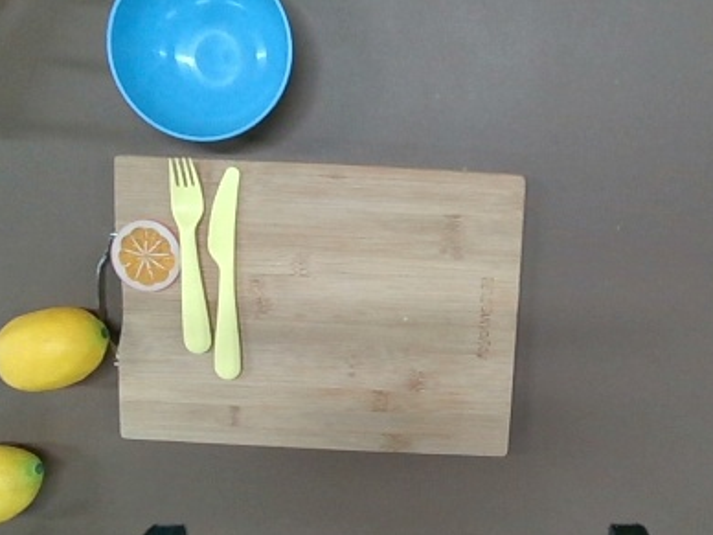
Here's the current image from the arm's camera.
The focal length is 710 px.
A grasp on the orange slice at (142, 254) requires a jaw opening of about 2.2 inches.
The z-distance from the camera to the orange slice at (142, 254) is 22.6 inches.
